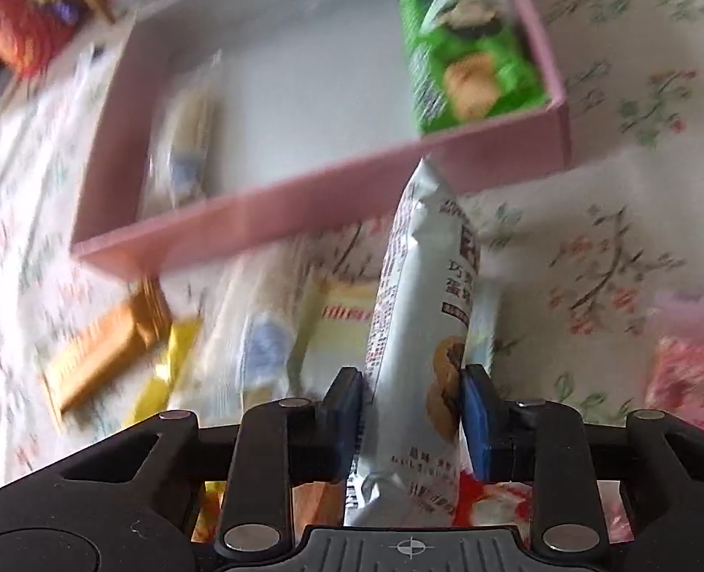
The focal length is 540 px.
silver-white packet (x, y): x=419, y=314
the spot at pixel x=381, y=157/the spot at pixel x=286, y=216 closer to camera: The spot at pixel x=381, y=157
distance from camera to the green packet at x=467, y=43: 0.201m
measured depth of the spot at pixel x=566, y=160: 0.201m
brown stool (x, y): No brown stool in this image
